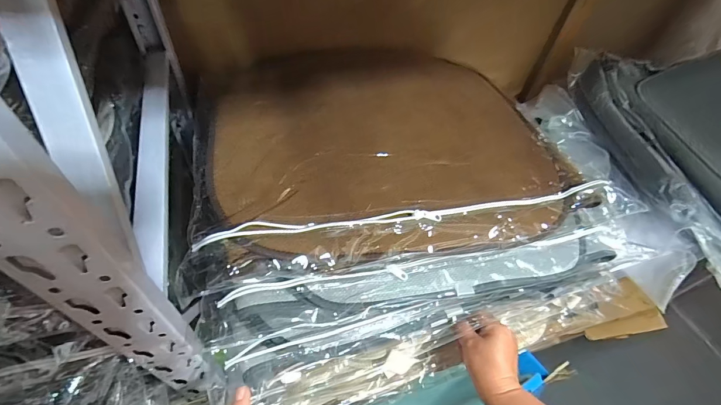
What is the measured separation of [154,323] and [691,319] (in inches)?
73.75

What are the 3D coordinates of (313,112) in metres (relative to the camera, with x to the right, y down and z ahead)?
(-0.068, -0.131, 0.523)

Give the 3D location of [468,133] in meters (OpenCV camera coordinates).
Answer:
(0.166, -0.106, 0.550)

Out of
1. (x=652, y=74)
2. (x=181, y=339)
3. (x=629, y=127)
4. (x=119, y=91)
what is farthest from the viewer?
(x=652, y=74)

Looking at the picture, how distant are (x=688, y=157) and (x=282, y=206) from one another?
2.785 feet

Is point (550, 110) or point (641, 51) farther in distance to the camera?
point (641, 51)

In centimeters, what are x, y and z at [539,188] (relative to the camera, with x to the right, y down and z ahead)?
(25.0, -1.9, 50.0)

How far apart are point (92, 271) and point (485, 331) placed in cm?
39.0

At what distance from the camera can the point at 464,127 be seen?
55.5cm

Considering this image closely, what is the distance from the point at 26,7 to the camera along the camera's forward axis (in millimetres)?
222

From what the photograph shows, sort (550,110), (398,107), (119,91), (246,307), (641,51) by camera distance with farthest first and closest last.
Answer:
(641,51)
(550,110)
(398,107)
(119,91)
(246,307)

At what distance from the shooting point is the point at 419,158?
494 mm

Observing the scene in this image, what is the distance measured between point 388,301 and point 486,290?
0.408 feet

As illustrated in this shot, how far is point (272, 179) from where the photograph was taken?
433mm

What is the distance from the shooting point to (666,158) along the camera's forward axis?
0.756 m

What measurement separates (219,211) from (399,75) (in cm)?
43.0

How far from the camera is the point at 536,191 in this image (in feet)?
1.625

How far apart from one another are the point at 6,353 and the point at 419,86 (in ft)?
1.899

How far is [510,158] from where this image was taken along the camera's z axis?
1.745 ft

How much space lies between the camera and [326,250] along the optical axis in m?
0.362

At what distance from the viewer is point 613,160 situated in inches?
31.60

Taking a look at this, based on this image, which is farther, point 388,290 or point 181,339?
point 388,290

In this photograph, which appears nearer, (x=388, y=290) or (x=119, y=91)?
(x=388, y=290)
